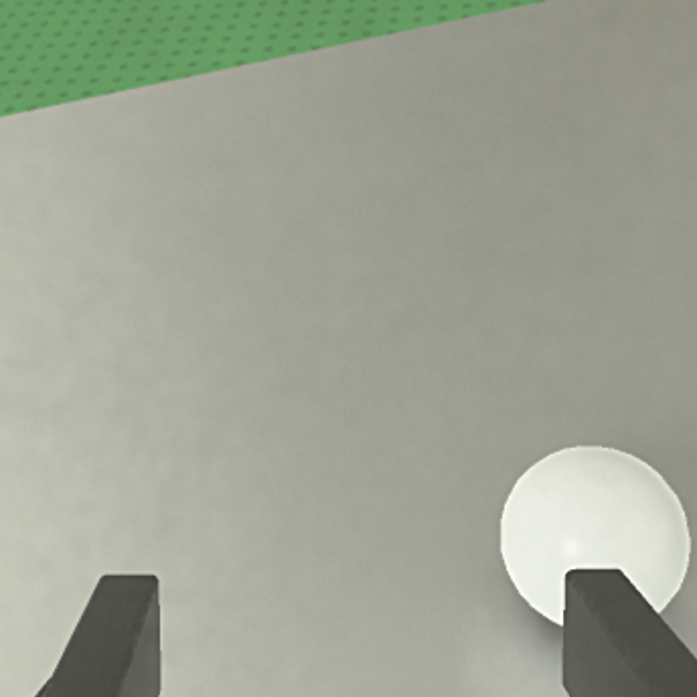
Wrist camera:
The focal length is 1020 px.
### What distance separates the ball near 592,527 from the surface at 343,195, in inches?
7.6

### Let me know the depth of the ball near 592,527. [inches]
8.8

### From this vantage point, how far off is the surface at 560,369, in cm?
31.0

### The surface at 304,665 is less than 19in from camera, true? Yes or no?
yes

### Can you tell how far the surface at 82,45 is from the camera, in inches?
19.2

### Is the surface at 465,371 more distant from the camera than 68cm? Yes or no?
no

